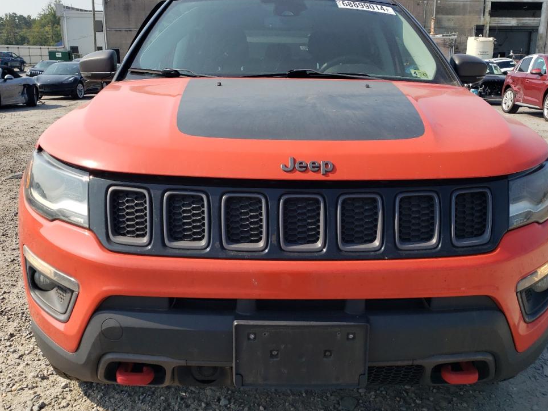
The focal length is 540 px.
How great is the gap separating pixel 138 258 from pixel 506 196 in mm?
1164

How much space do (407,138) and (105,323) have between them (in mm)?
1101

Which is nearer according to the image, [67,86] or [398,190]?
[398,190]

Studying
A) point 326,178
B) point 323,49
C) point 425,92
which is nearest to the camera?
point 326,178

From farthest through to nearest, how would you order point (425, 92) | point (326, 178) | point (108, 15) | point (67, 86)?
point (108, 15) > point (67, 86) > point (425, 92) > point (326, 178)

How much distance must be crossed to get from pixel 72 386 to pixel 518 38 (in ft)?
180

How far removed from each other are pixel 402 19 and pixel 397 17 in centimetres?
3

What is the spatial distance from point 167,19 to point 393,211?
2.02 m

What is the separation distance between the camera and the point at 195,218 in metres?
1.62

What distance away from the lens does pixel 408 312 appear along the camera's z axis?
5.31 feet

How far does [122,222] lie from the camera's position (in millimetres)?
1652

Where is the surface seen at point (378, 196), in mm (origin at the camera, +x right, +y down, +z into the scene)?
(317, -26, 1616)

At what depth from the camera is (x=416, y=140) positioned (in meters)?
1.72

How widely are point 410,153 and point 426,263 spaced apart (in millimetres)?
339

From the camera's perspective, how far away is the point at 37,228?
1779 mm

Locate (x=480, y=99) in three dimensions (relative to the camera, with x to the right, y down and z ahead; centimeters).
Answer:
(94, -48, 239)

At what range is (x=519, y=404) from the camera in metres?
2.31

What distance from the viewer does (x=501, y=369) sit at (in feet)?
5.70

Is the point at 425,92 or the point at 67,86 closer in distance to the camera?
the point at 425,92

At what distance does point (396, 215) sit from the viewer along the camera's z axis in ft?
5.31

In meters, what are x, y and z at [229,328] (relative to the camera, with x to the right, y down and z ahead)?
(-0.13, 0.36, 1.59)

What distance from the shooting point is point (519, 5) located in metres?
46.6

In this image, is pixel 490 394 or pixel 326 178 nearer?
pixel 326 178
